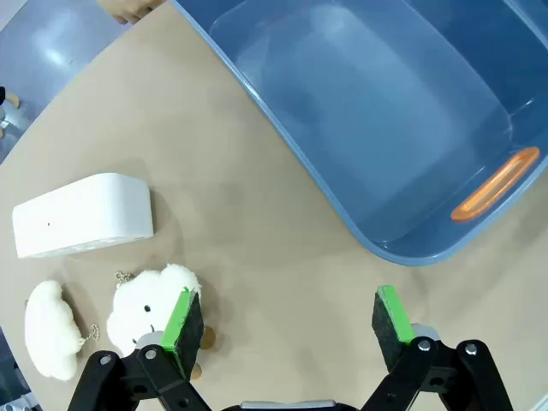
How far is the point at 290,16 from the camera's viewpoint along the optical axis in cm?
25.3

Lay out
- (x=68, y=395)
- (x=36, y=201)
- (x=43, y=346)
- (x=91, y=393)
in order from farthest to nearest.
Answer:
(x=68, y=395) > (x=43, y=346) > (x=36, y=201) > (x=91, y=393)

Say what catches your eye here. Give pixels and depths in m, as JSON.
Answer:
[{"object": "cloud toy", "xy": [145, 307], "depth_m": 0.213}]

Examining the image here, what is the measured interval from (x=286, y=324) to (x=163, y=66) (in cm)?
26.7

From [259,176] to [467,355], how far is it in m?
0.201

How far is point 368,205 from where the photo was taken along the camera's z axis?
22.6cm

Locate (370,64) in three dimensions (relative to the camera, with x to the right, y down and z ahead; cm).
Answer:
(8.3, -12.5, 23.8)

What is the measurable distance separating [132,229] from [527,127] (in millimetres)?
319

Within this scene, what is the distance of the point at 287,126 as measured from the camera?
242 millimetres

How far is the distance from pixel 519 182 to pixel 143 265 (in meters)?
0.286

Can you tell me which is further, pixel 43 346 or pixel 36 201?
pixel 43 346

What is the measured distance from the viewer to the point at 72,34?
1355 millimetres

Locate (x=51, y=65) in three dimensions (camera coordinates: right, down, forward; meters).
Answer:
(-1.306, -0.852, 1.349)

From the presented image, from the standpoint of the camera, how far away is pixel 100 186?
196 millimetres

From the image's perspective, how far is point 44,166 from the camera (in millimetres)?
289

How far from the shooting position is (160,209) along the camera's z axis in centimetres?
26.0

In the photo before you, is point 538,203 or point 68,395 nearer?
point 538,203

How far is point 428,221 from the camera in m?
0.209
